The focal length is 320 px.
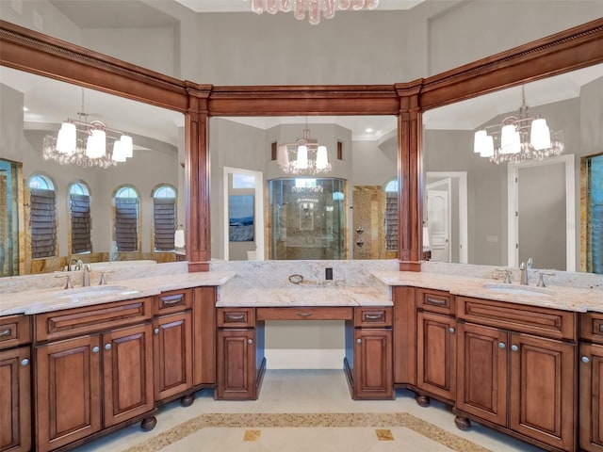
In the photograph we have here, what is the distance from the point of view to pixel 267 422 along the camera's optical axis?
7.63 feet

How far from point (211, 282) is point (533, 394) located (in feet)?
7.44

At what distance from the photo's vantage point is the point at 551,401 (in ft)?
6.13

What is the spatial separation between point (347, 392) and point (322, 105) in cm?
262

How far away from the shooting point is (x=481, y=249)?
2.82 metres

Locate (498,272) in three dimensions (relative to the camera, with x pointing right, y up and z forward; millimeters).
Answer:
(1636, -387, 2674)

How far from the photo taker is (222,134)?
3.18 m

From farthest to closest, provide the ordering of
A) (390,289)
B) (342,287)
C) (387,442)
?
(342,287)
(390,289)
(387,442)

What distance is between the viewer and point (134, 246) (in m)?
2.82

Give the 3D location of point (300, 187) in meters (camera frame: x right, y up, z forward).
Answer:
(-0.01, 0.39, 3.31)

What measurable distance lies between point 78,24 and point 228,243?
2.23 metres

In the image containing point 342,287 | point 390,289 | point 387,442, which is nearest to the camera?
point 387,442

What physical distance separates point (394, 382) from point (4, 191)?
3190mm

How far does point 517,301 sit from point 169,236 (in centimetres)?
276

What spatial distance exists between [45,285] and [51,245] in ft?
1.01

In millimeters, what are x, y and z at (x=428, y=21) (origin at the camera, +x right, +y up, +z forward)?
(1212, 1960, 3086)

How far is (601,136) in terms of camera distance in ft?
7.44

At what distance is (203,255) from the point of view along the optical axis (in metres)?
3.09

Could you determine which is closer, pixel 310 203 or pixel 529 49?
pixel 529 49

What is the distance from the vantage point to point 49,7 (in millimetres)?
2516

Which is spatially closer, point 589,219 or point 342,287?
point 589,219

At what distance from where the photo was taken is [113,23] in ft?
9.34

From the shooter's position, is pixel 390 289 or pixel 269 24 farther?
pixel 269 24
